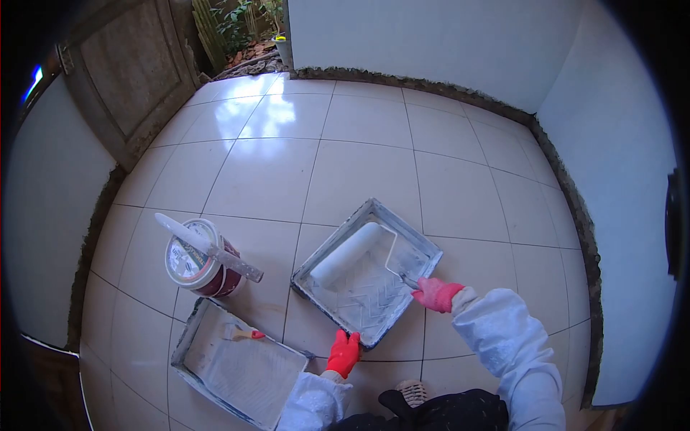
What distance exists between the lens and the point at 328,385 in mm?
337

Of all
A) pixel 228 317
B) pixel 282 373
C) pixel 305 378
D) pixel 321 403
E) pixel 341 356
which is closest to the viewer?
pixel 321 403

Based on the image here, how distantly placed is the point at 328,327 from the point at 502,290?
0.451m

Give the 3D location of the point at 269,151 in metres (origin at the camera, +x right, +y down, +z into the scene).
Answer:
(-0.311, -0.306, 0.854)

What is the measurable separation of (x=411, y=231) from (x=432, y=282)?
231 mm

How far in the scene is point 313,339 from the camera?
0.549 metres

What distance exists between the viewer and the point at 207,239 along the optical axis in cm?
45.1

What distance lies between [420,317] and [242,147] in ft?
3.102

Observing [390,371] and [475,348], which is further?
[390,371]

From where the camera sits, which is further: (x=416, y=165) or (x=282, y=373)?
(x=416, y=165)

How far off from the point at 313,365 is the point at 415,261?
0.431 metres

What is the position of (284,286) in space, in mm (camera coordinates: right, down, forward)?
(-172, 179, 604)

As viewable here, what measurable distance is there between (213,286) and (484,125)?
1.533 m

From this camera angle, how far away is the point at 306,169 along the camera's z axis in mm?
805

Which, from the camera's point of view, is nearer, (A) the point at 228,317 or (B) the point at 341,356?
(B) the point at 341,356

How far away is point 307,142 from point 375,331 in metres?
0.745

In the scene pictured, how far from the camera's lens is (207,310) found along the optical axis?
0.542 metres

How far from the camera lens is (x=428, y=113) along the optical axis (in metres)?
1.031

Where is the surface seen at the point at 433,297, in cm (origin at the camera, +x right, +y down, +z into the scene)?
(18.4, 15.0, 41.2)

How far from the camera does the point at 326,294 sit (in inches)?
22.54

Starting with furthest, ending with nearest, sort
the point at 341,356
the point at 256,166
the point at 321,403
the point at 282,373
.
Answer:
the point at 256,166, the point at 282,373, the point at 341,356, the point at 321,403

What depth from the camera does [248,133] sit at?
2.505 m

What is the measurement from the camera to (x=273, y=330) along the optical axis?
0.551 metres
